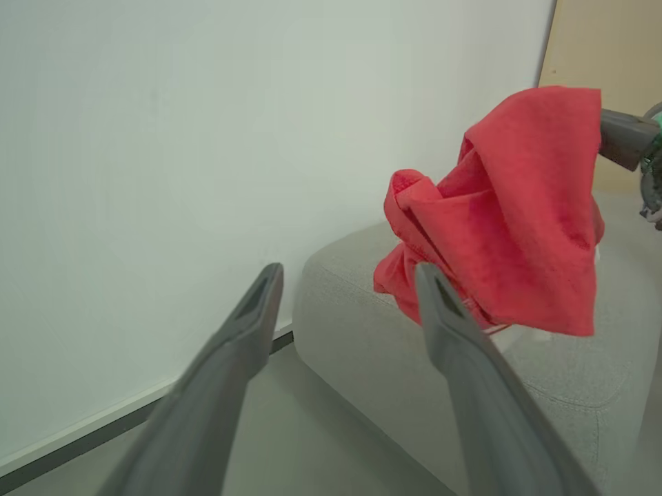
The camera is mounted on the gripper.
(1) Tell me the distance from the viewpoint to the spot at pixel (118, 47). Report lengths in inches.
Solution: Around 18 inches
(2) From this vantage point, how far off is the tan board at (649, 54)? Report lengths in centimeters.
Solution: Around 97 centimeters
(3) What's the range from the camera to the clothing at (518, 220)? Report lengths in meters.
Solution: Around 0.18 meters
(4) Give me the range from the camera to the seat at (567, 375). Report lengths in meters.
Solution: Around 0.38 meters
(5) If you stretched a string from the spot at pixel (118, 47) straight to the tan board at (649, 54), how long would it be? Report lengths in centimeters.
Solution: Around 143 centimeters
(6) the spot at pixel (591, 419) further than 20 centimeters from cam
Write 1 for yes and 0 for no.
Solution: 1
